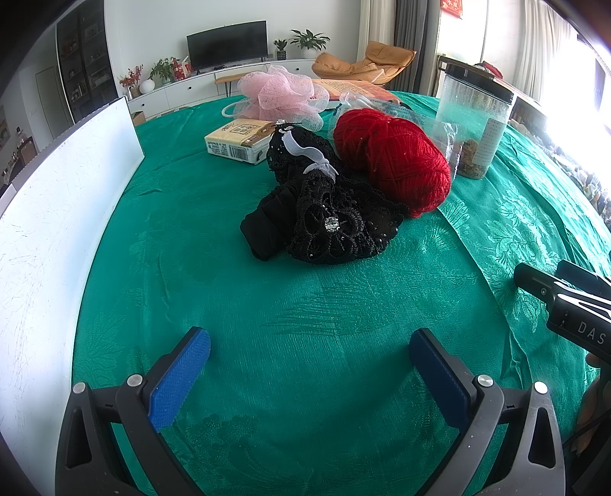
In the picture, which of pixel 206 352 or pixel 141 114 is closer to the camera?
pixel 206 352

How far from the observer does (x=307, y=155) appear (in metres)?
0.145

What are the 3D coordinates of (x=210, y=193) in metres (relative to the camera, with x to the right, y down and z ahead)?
(-0.082, -0.060, 0.181)

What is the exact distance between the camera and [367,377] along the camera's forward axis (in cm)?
10.1

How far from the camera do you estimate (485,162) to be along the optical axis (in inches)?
7.43

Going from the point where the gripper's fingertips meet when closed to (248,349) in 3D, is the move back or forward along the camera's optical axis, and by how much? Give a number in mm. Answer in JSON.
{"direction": "back", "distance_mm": 22}

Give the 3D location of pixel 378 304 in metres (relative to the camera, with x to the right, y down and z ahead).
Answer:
(0.038, 0.022, 0.123)

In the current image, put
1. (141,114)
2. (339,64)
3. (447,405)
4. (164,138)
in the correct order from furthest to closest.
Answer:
(141,114) → (339,64) → (164,138) → (447,405)

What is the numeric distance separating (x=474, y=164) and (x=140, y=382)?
314 millimetres

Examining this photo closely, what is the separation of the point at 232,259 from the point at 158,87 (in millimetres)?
3022

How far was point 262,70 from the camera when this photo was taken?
1868 mm

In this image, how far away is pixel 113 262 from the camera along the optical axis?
0.139 meters

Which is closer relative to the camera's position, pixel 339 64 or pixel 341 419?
pixel 341 419

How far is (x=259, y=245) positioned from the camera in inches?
5.27

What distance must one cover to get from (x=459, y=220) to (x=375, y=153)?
0.089 metres

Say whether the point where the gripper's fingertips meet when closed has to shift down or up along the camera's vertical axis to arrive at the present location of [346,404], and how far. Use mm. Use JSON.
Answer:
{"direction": "down", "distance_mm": 29}

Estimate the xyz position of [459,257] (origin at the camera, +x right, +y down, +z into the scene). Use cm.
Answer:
(10.6, -0.4, 14.2)

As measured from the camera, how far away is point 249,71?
1.846m

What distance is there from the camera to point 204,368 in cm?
10.2

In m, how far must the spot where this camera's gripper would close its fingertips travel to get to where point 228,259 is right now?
0.063

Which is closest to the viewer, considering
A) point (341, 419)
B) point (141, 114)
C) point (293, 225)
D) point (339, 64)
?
point (341, 419)

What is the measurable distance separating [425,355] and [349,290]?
5.5cm

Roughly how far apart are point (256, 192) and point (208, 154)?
0.342 ft

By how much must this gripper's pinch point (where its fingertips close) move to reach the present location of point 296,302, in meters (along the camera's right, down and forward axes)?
(-0.006, -0.014, -0.006)

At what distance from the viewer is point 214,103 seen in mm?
370

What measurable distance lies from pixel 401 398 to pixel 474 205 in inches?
7.25

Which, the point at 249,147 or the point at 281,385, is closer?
the point at 281,385
